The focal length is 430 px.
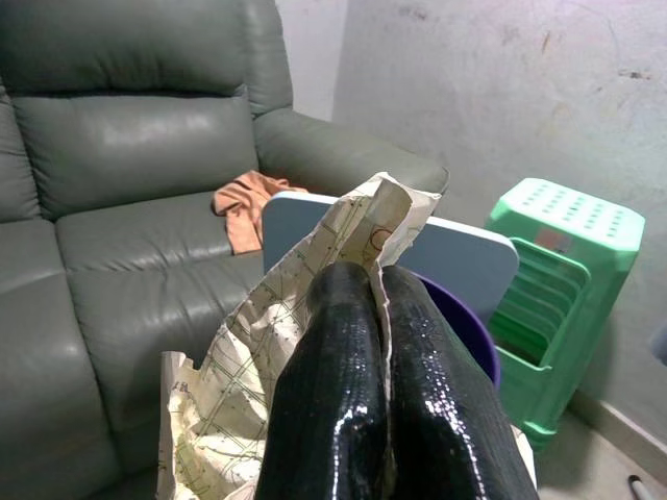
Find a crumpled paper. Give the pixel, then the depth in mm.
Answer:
[261, 345], 126 mm

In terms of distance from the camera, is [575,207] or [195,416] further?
[575,207]

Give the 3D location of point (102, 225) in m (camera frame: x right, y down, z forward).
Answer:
(-0.483, -0.050, 0.867)

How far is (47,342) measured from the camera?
0.594 metres

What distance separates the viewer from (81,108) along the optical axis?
35.95 inches

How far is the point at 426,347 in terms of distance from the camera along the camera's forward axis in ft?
0.214

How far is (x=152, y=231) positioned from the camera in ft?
2.798

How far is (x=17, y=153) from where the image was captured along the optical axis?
0.866 m

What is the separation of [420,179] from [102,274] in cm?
64.8

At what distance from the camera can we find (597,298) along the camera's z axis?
0.793m

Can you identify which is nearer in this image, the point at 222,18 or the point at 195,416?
the point at 195,416

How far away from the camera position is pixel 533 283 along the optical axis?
0.837m

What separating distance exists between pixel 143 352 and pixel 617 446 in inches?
46.86

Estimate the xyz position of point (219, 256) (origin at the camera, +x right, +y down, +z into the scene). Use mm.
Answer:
(-236, 14, 845)

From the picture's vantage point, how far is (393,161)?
3.171 ft

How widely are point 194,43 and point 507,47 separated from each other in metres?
0.788

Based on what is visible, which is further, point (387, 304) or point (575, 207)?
point (575, 207)

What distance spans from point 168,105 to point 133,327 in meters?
0.599
